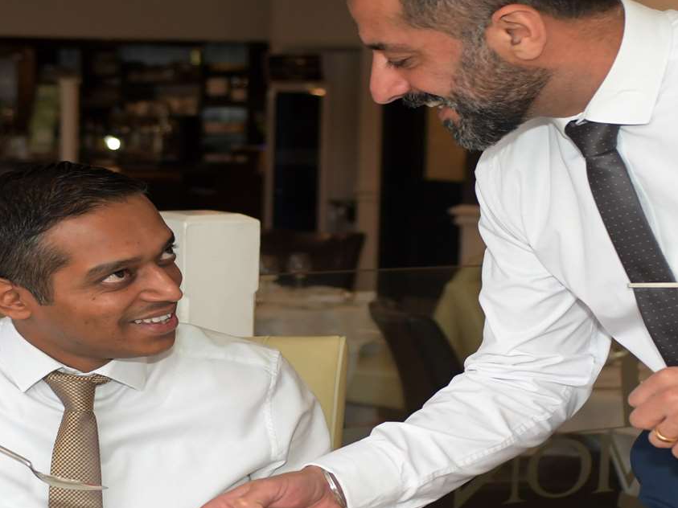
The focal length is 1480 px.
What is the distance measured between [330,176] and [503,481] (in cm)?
837

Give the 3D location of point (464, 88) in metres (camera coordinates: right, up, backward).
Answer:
(0.13, 0.17, -1.52)

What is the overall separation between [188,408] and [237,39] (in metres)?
10.3

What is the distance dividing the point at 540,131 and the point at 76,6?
1011 centimetres

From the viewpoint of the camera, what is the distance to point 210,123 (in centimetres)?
1244

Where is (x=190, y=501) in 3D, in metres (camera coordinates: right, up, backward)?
(-0.20, -0.32, -1.93)

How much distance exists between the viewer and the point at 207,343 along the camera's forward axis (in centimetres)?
201

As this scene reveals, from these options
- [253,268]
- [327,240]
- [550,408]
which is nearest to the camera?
[550,408]

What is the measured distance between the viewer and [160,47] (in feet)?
40.6

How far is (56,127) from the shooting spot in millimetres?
11952

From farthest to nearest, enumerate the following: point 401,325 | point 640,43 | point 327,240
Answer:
point 327,240, point 401,325, point 640,43

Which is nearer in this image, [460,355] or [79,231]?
[79,231]

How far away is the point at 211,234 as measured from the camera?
243cm

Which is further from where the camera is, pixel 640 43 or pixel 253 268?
pixel 253 268

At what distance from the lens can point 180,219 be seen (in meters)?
2.41

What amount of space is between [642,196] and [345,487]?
1.47 ft

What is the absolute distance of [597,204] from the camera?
5.12 ft

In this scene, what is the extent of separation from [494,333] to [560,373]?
9 cm

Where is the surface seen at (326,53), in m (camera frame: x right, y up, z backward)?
(-0.10, 1.57, -11.70)

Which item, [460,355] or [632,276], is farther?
[460,355]

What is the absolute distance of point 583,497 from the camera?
3562 millimetres

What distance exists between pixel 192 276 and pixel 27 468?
62cm

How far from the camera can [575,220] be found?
5.45 feet
